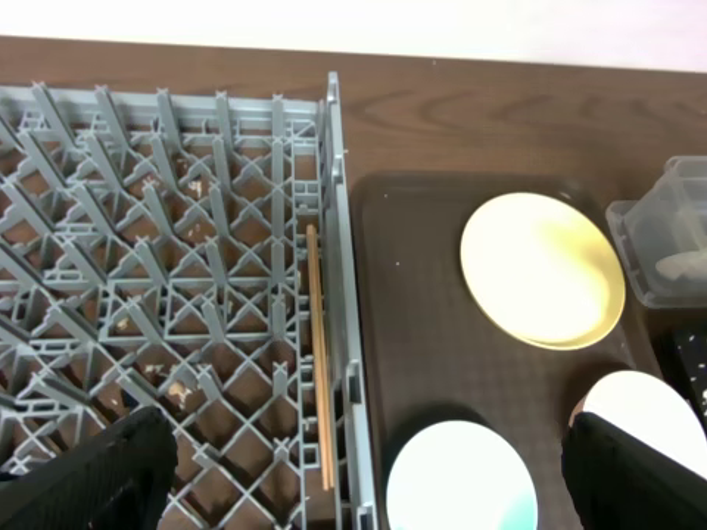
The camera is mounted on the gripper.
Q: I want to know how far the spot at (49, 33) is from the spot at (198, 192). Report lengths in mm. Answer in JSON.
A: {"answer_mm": 293}
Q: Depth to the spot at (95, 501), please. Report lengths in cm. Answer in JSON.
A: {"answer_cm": 7.4}
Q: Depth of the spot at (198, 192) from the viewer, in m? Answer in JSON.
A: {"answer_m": 0.499}
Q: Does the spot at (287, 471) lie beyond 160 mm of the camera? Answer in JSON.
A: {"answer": true}
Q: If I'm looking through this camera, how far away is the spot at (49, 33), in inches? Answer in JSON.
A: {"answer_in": 22.6}
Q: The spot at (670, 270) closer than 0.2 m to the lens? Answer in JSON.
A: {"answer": false}
